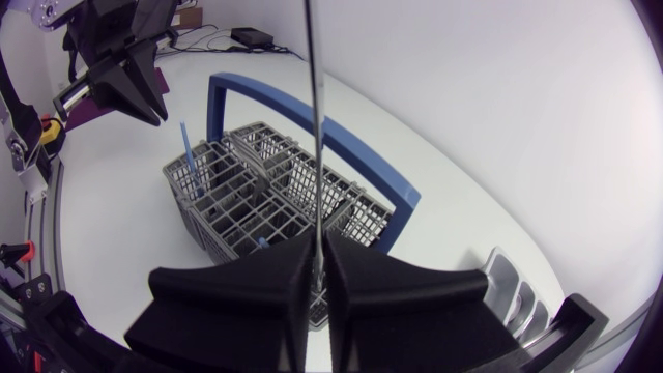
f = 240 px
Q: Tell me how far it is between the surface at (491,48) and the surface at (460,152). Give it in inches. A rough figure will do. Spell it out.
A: twelve inches
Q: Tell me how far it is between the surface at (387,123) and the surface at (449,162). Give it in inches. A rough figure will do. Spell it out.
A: eight inches
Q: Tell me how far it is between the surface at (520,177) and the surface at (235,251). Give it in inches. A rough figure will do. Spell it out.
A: twenty-six inches
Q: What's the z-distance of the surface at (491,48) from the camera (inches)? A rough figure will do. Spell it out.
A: sixteen inches
